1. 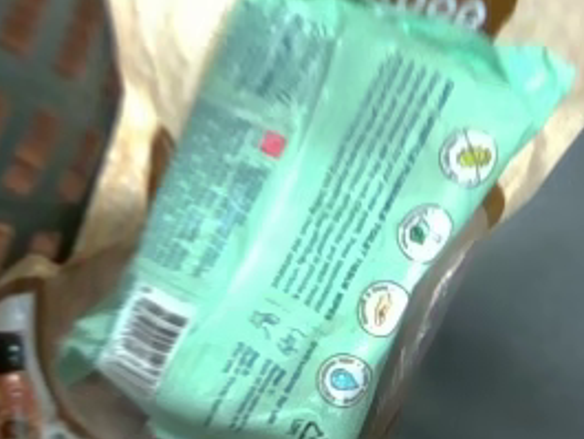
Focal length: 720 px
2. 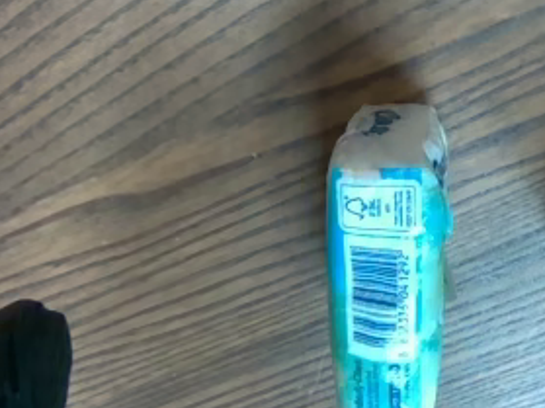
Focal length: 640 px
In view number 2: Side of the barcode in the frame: right.
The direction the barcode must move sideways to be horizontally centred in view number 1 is right.
